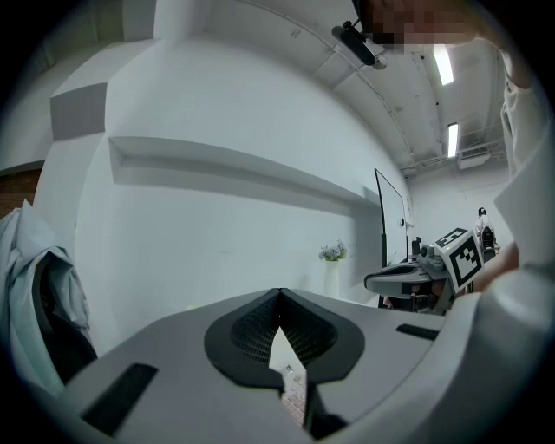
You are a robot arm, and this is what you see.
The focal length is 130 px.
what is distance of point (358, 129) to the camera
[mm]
1513 millimeters or so.
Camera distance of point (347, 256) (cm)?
Depth: 113 centimeters.
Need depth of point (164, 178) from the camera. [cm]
Roughly 50 centimeters from the viewpoint.
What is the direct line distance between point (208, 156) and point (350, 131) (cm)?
Roughly 167 centimeters in a straight line.
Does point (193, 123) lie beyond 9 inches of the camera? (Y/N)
Y
